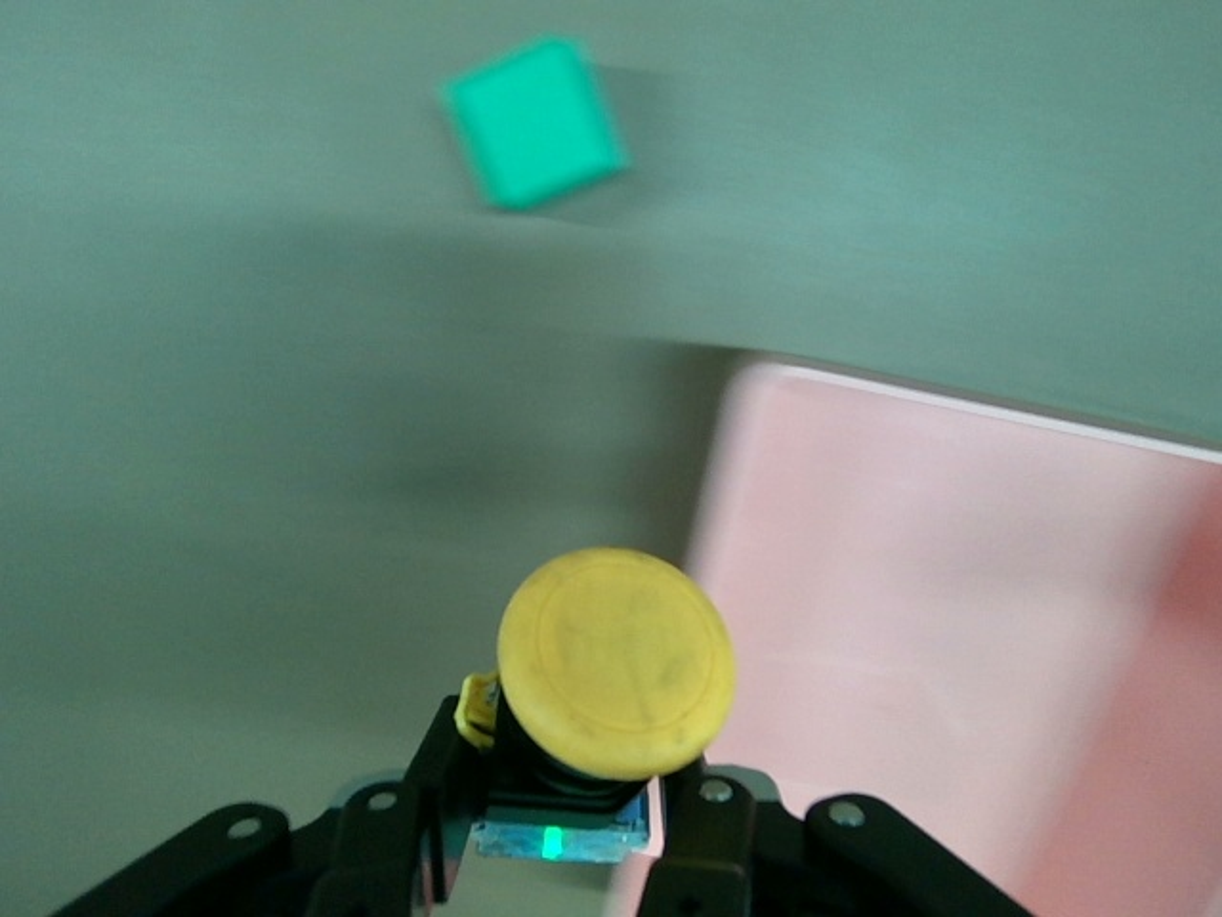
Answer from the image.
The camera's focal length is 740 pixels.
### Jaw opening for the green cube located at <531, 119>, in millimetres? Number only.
53

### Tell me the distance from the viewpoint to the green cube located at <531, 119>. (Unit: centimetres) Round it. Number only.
27

